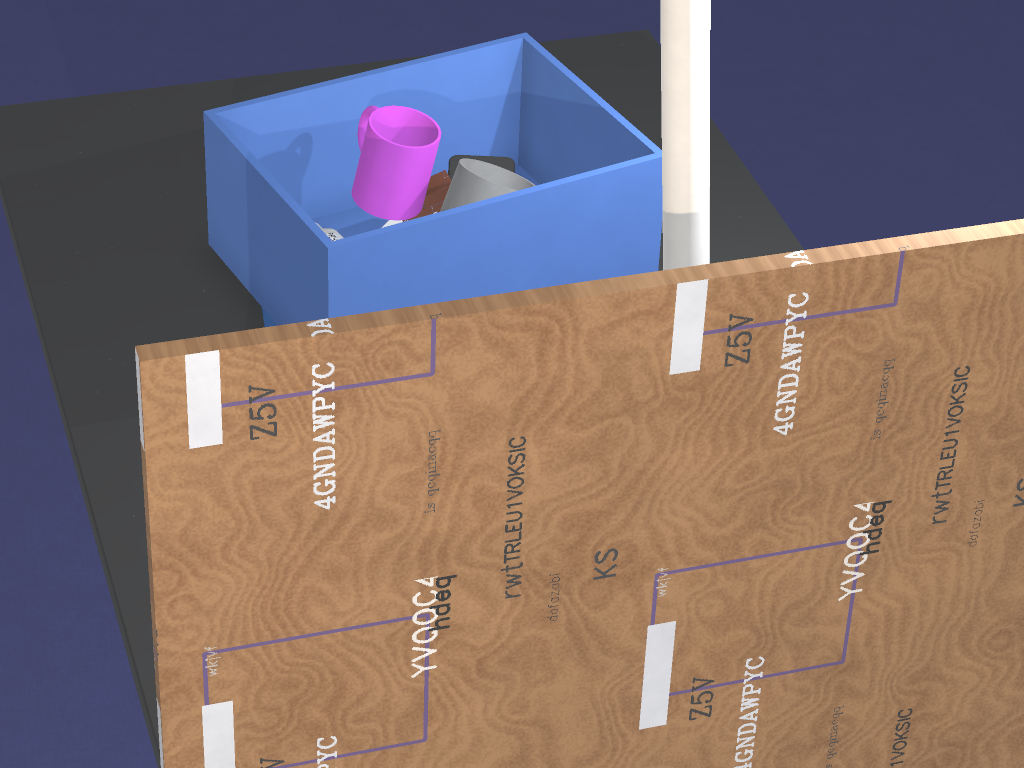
From where the picture was taken, the surface at (280, 167) is about 2.9 m away.
The picture puts the surface at (596, 157) at a depth of 2.9 m.
The mug near (394, 161) has a depth from the camera of 2.8 m.
The real-world distance between the surface at (418, 172) and the surface at (131, 289) is approximately 0.3 m.
Looking through the camera, the surface at (626, 228) is about 2.8 m away.
The scene depth at the surface at (510, 377) is 2.0 m.
